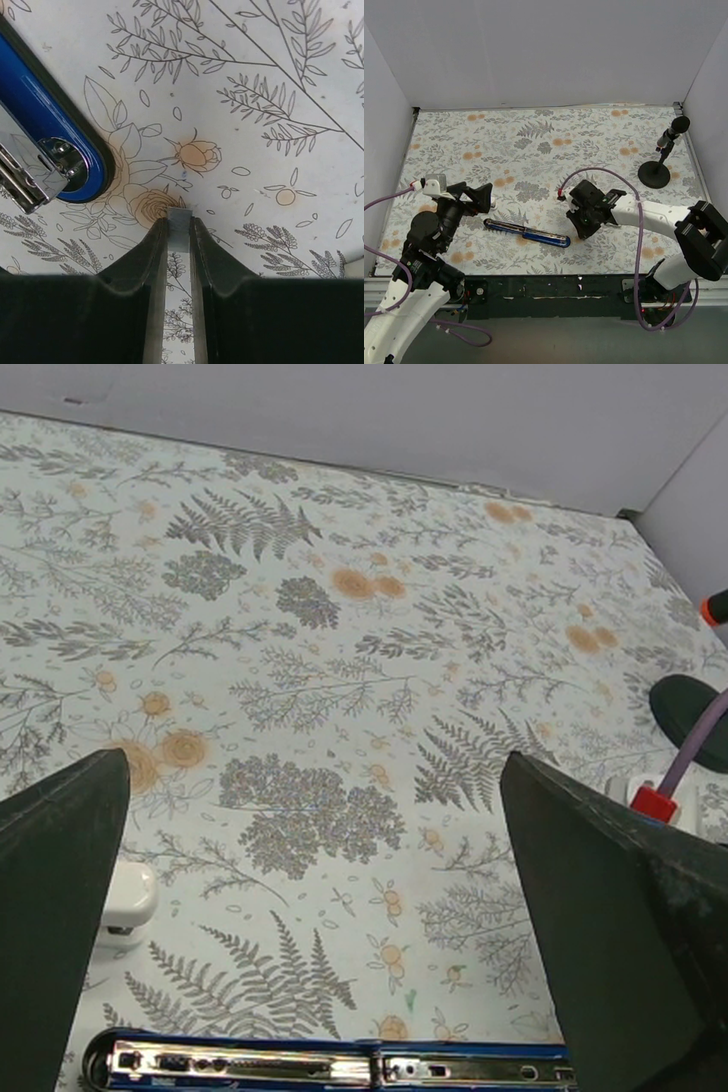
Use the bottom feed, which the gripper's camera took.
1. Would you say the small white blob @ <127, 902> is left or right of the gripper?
left
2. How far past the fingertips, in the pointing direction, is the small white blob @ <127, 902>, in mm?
around 42 mm
